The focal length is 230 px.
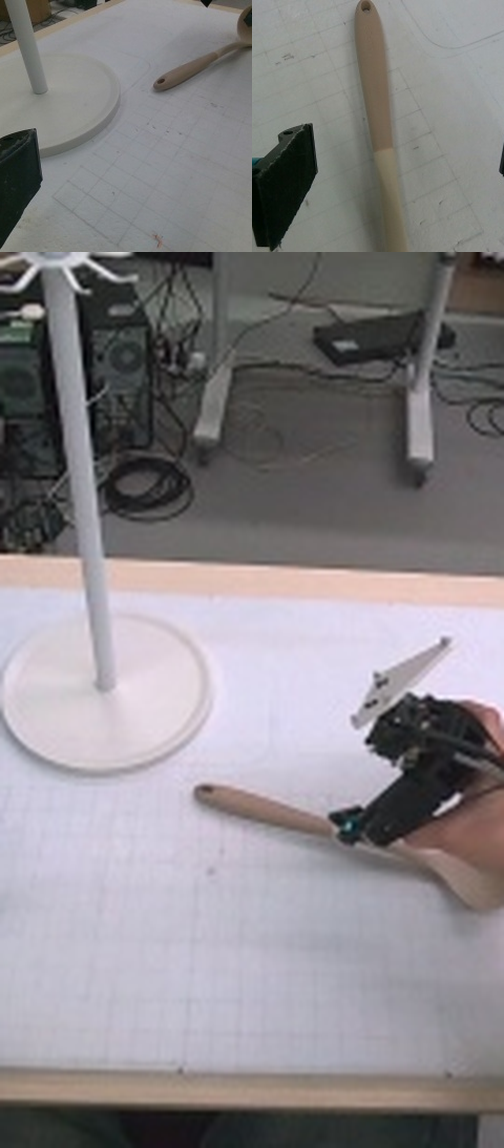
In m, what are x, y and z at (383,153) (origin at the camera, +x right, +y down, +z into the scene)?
(0.004, 0.020, 0.161)

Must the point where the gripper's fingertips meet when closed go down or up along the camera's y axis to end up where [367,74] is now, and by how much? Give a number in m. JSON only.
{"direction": "up", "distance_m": 0.045}

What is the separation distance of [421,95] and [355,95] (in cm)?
5.2

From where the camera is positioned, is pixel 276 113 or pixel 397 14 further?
pixel 397 14

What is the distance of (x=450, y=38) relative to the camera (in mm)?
187

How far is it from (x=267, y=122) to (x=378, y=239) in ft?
0.375

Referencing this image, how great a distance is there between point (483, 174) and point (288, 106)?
15.2 cm

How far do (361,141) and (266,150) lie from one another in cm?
6.8

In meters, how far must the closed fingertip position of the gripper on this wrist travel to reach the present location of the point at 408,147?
0.059

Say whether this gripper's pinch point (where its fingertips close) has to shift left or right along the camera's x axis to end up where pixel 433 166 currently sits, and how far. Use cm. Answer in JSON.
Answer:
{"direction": "right", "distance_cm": 2.8}

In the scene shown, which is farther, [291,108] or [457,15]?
[457,15]

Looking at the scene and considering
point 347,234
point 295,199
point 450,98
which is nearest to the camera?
point 295,199

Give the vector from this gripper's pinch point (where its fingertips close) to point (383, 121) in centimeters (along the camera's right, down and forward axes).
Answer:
(-0.8, -1.0, 5.4)

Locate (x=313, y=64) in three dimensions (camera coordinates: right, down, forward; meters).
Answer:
(-0.051, -0.048, 0.181)

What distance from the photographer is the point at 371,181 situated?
0.162m

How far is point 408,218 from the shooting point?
0.156m

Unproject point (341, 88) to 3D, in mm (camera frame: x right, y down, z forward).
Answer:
(-28, -29, 176)

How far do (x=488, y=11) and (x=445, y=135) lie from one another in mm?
117

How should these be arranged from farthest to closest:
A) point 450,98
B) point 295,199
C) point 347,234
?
point 450,98 > point 347,234 > point 295,199

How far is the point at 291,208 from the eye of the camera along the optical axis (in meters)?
0.078

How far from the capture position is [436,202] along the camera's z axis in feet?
0.521

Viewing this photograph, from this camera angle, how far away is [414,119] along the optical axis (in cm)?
17.5

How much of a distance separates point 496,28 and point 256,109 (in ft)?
0.666

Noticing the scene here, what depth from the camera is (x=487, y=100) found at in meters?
0.178

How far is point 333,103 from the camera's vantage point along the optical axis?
0.569 ft

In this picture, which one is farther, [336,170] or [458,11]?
[458,11]

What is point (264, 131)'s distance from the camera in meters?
0.167
